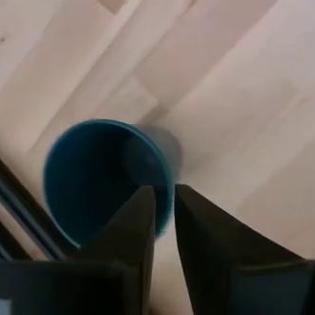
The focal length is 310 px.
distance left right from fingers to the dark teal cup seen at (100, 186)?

34 mm left

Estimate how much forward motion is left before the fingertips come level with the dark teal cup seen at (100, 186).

111 mm

